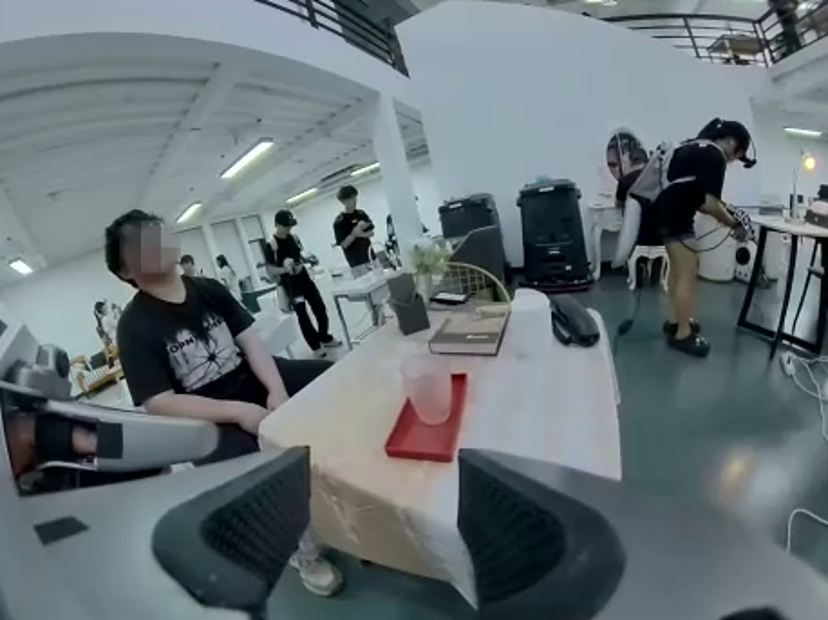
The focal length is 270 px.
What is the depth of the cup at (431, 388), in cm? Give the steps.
Real size ≈ 7.4 cm
Edge pixels: (404, 388), (451, 388)
Apparent size = 451 - 404 = 47 px
Distance from the camera = focal length * real size / apparent size = 270 * 7.4 / 47 = 42.5 cm
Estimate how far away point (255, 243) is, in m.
4.88
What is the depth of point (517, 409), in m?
0.39
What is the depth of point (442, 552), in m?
0.28
